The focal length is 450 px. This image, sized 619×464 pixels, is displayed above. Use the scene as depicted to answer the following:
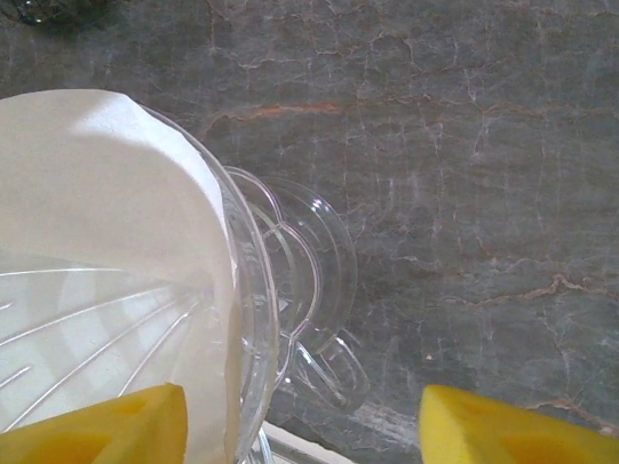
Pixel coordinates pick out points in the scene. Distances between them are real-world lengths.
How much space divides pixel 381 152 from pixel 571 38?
0.378 feet

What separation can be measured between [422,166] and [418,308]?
80mm

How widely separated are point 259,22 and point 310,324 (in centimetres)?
18.6

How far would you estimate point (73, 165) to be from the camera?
0.341ft

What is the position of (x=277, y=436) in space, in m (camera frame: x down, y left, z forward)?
(0.124, 0.020, 0.268)

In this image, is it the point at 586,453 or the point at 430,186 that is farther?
the point at 430,186

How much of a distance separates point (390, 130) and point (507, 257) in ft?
0.313

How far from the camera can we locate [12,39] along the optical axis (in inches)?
12.12

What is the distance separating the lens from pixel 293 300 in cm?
26.7

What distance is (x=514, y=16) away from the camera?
0.803ft

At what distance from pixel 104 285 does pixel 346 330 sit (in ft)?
0.493

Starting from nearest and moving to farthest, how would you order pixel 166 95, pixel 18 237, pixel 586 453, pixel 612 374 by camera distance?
pixel 586 453 → pixel 18 237 → pixel 612 374 → pixel 166 95

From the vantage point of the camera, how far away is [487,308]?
24.6 centimetres

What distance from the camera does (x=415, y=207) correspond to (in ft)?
0.834

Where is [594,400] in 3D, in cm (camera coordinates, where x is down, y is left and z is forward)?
(8.9, -15.1, 23.5)

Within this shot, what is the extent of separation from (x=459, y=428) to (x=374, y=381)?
19.4cm

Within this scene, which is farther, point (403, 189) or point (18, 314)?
point (403, 189)

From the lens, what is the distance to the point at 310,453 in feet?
0.868

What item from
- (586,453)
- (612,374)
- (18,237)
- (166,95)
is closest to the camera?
(586,453)

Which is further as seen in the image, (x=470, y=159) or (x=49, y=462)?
(x=470, y=159)

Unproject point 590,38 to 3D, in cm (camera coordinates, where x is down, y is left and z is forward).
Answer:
(-10.2, -14.8, 23.7)

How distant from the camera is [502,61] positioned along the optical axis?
0.806 feet

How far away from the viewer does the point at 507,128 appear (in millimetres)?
245
